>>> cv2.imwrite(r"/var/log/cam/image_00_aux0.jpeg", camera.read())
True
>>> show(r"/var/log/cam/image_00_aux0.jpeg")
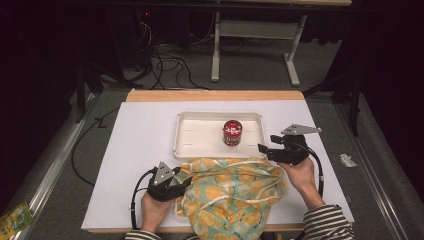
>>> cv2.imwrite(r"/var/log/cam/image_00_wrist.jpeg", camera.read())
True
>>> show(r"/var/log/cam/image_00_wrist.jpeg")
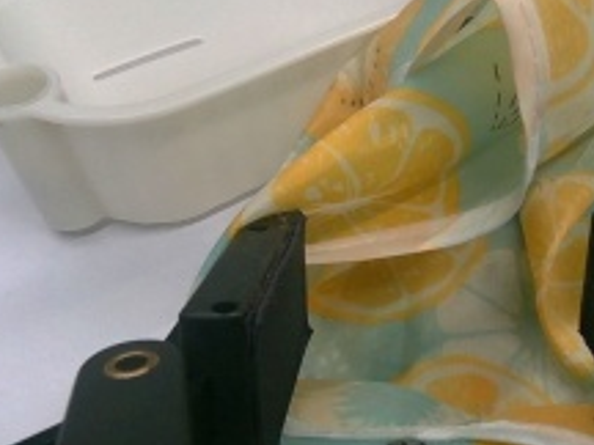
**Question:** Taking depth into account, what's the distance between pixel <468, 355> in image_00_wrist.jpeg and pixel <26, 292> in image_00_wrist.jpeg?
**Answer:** 97 mm

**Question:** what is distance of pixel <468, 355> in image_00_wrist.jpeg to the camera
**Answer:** 112 mm

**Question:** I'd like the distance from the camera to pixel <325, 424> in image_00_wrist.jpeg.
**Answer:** 76 mm

